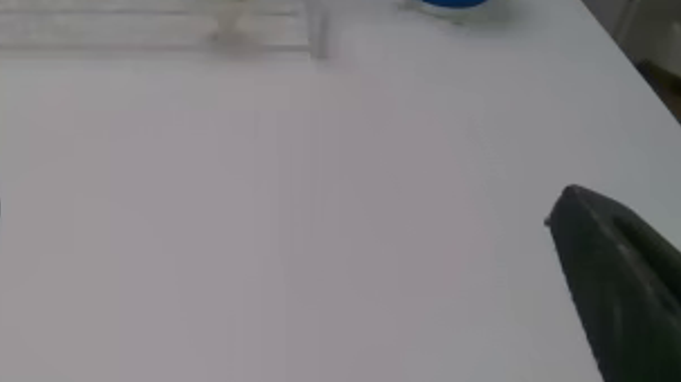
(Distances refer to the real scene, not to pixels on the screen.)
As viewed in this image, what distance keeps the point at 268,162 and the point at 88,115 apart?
0.361 feet

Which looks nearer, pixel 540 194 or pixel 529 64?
pixel 540 194

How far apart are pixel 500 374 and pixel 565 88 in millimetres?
232

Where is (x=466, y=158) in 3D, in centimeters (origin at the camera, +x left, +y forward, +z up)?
(-6.6, 41.3, 1.7)

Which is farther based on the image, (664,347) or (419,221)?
(419,221)

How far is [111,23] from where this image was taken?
467mm

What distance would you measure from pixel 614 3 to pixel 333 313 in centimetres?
155.2

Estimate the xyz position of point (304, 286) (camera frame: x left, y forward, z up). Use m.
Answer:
(0.017, 0.327, -0.043)

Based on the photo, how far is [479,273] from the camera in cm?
34.8

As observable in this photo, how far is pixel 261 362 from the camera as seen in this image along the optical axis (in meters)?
0.29

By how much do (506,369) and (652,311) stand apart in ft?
0.73

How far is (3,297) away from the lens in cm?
29.8

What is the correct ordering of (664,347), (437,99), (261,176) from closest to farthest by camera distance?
(664,347), (261,176), (437,99)

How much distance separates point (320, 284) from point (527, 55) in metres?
0.25

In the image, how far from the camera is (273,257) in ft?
1.11

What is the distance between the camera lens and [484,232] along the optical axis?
0.37 meters

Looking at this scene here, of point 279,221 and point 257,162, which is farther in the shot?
point 257,162

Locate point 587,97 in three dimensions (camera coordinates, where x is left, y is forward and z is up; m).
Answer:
(-0.145, 0.473, 0.055)

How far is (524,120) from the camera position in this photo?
44.8 centimetres

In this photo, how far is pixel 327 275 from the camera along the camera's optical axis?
33.4cm

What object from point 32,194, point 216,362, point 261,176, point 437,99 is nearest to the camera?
point 216,362

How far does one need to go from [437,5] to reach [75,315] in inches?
13.85

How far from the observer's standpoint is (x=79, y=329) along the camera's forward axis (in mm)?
292
